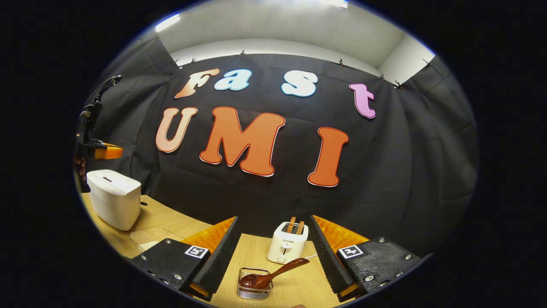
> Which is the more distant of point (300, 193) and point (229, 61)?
That would be point (229, 61).
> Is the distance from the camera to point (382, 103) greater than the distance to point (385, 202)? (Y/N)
Y
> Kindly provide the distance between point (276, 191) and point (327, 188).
They're about 8.9 inches apart.
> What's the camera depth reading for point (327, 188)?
Somewhere near 22.3 inches.
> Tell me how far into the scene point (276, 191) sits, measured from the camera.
I'd estimate 22.4 inches.
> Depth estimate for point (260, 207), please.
22.5 inches.
